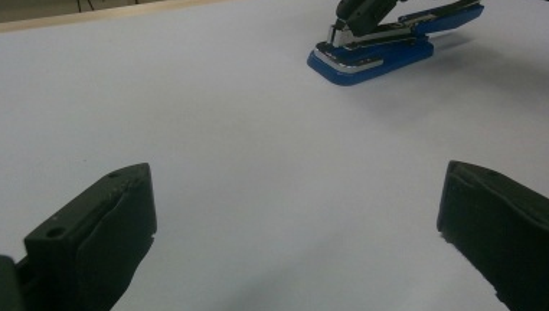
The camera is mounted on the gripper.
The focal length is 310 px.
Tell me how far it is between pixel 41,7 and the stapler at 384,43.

It's about 132.6 centimetres.

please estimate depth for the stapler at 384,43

Looks like 29.5 centimetres.

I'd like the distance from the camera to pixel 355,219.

It's roughly 17.6 centimetres from the lens.

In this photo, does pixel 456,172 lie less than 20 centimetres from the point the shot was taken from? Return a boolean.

true

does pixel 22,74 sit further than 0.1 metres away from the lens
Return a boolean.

true

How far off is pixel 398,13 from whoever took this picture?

About 41.6 centimetres.

